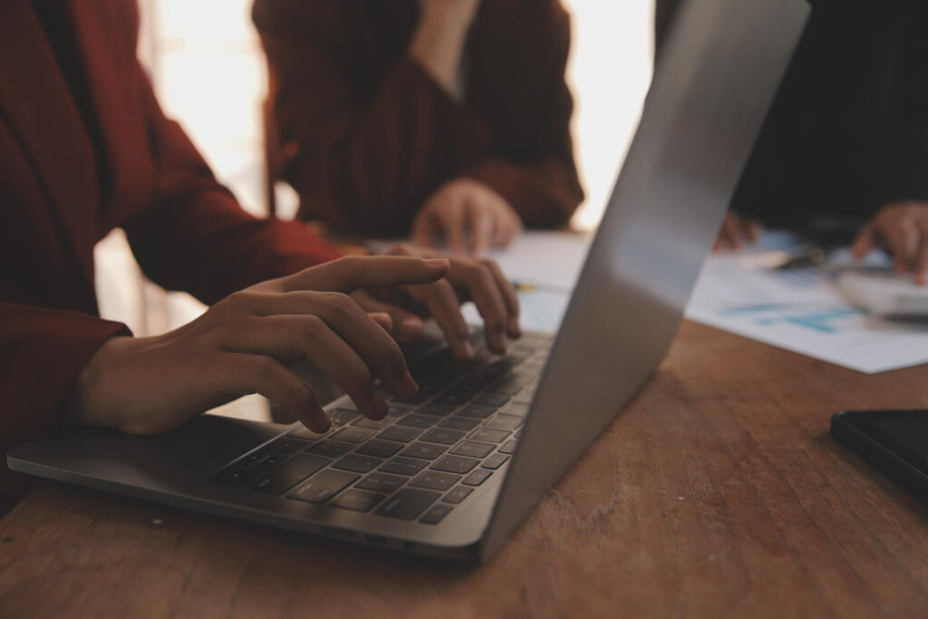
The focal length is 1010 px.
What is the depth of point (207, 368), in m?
0.48
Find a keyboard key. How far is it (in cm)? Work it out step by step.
Location: (288, 474)
Edge pixels: (249, 489), (327, 459)
Apparent span = √((327 − 249)² + (489 − 459)²) = 84 px
Physical span ≈ 3.7 cm
Depth = focal length × physical span / apparent span = 1010 × 3.7 / 84 = 44.5 cm
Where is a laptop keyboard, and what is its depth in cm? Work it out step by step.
Location: (407, 440)
Edge pixels: (211, 481), (535, 390)
Apparent span = √((535 − 211)² + (481 − 390)²) = 337 px
Physical span ≈ 15.9 cm
Depth = focal length × physical span / apparent span = 1010 × 15.9 / 337 = 47.7 cm
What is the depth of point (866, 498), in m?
0.47
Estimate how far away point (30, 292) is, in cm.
66.4
